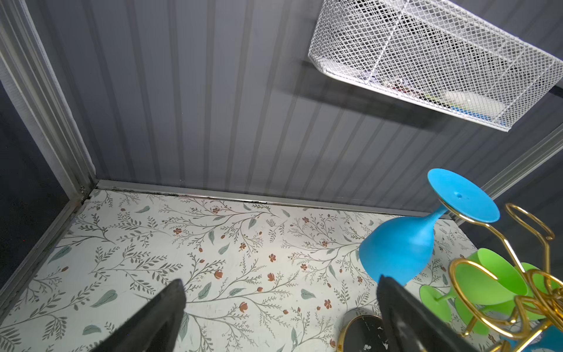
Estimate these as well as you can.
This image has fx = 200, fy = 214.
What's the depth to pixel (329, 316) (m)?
0.387 metres
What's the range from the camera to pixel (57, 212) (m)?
0.409 metres
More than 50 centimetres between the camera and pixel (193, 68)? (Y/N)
N
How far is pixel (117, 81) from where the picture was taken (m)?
0.353 metres
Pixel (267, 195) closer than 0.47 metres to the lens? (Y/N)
N
